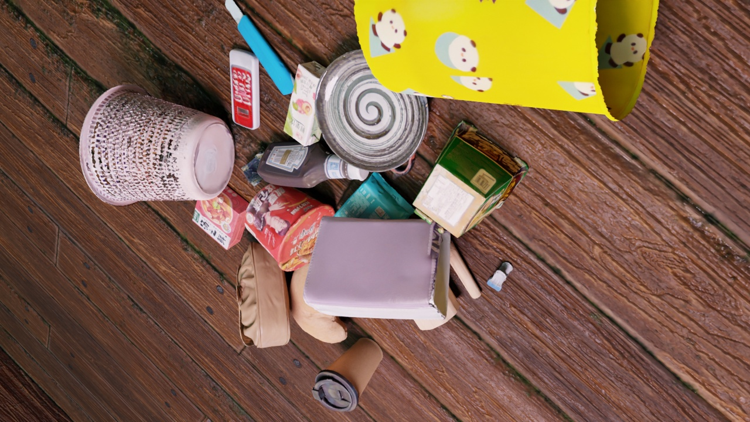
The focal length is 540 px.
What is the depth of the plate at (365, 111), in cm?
78.2
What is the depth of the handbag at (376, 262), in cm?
79.1
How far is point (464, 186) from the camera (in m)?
0.683
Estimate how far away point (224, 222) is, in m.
1.075
